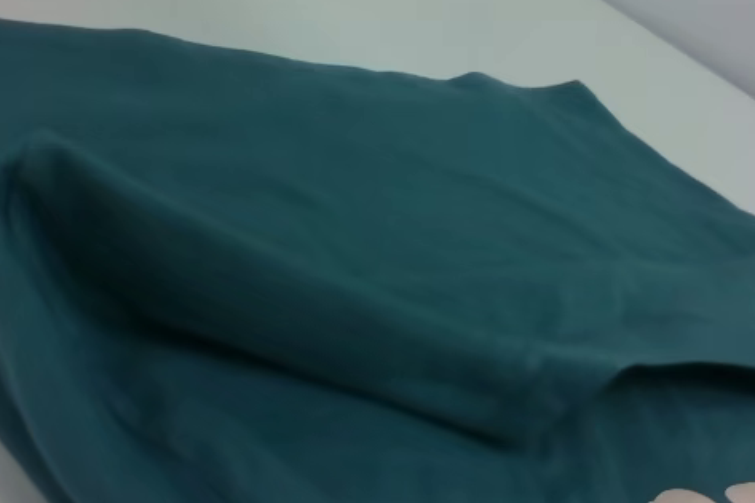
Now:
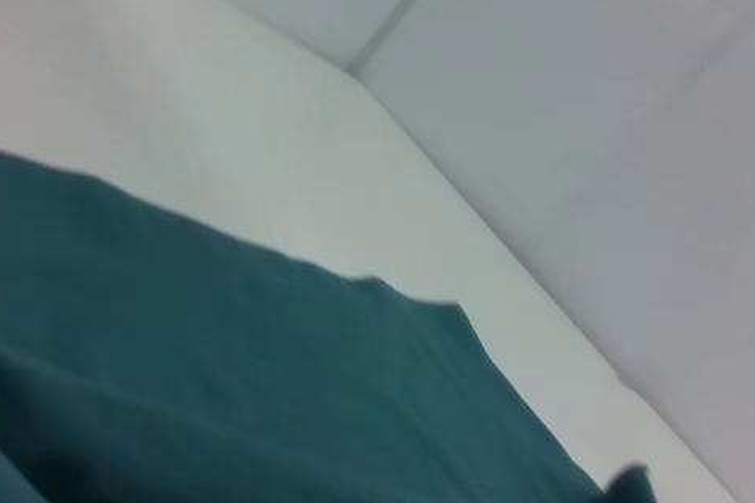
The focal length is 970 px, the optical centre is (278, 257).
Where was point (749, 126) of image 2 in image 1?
out of view
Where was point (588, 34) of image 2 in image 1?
out of view
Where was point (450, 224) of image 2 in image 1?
[680, 90]
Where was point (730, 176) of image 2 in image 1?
out of view
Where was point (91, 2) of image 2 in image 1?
out of view
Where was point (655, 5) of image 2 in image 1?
out of view
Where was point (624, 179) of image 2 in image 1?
out of view
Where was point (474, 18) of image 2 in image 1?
out of view
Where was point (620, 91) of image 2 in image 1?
out of view
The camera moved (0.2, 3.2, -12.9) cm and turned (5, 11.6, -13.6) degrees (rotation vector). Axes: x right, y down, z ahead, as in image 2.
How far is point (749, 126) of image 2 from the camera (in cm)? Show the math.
Match in image 1: out of view, so can't triangulate
Estimated depth ≈ 99.9 cm
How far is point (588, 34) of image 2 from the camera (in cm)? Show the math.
Match in image 1: out of view, so can't triangulate
Estimated depth ≈ 114.9 cm
